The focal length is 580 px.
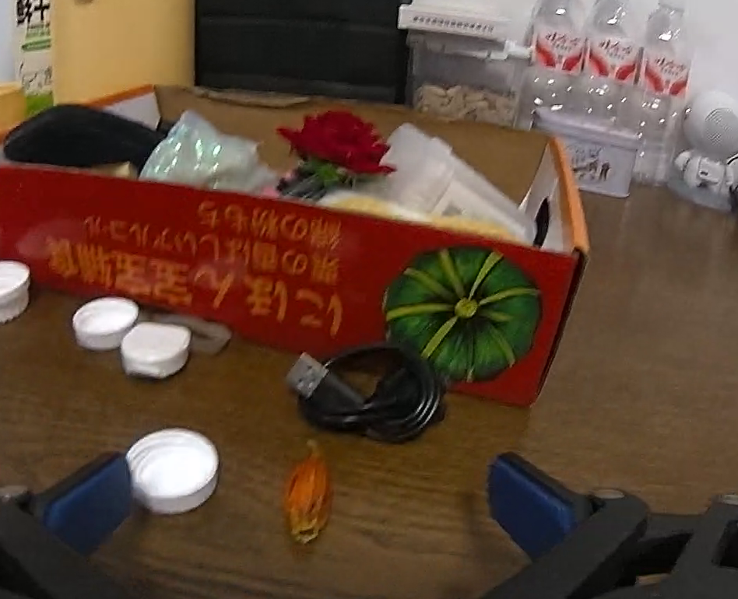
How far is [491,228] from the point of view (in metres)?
0.25

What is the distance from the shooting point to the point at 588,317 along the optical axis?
307 millimetres

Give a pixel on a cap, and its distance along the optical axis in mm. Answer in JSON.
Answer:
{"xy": [173, 471], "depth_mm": 169}

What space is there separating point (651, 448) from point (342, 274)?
0.15 metres

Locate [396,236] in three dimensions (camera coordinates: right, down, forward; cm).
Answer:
(1.0, -2.2, 20.5)

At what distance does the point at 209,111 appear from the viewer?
1.444 feet

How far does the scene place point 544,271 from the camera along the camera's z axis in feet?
0.65

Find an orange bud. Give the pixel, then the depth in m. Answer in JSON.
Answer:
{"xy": [309, 496], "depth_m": 0.167}

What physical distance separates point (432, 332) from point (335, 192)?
9.9 centimetres

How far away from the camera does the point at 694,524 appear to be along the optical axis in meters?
0.08

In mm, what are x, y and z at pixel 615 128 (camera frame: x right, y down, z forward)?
(249, -171, 527)

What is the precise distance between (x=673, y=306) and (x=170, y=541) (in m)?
0.32

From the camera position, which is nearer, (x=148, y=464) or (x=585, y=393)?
(x=148, y=464)

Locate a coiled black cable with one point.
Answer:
[375,383]

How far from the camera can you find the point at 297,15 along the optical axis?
0.53 m

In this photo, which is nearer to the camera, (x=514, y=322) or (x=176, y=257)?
(x=514, y=322)

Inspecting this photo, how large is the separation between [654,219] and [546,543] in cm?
46.3

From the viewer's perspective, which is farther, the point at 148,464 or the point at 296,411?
the point at 296,411

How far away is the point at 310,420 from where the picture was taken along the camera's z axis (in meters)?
0.21

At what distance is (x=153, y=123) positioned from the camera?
444 mm
